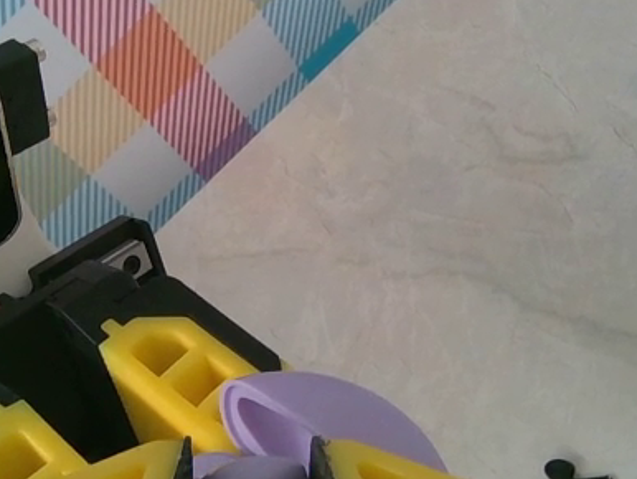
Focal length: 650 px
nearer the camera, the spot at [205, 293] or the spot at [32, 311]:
The spot at [32, 311]
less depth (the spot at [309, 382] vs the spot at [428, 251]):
The spot at [309, 382]
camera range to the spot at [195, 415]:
0.124 m
